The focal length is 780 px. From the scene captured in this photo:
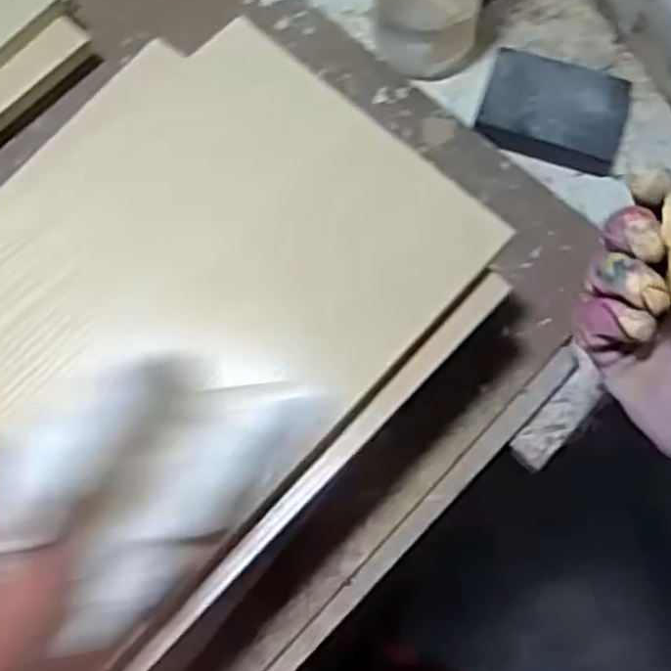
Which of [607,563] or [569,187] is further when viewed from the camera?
[607,563]

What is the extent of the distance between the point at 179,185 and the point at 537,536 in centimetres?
110.2

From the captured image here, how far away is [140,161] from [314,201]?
9.5 cm

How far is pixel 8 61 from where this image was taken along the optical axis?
0.522 metres

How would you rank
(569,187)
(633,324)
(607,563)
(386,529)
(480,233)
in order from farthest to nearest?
(607,563) → (569,187) → (386,529) → (480,233) → (633,324)

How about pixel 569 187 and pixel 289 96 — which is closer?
pixel 289 96

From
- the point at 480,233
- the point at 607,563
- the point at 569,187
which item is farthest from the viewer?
the point at 607,563

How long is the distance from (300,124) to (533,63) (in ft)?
0.740

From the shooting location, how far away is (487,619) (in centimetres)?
137.6

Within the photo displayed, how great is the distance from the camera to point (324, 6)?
600 millimetres

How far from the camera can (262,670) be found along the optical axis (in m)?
0.440

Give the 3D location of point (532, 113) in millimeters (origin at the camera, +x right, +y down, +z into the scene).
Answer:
(137, -155, 535)

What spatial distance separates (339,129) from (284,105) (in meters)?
0.034

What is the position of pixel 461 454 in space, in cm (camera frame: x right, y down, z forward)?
(7.6, 7.2, 47.6)

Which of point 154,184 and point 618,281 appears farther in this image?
point 154,184

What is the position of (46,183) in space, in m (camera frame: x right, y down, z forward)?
(-0.150, -0.079, 0.401)

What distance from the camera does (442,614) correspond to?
139.1cm

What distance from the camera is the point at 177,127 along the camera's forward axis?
41.3cm

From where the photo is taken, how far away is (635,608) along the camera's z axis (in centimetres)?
126.2

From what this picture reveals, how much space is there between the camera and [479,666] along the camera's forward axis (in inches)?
53.90

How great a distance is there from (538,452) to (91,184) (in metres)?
0.305

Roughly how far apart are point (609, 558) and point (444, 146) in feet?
3.164

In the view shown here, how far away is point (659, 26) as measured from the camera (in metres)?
0.539
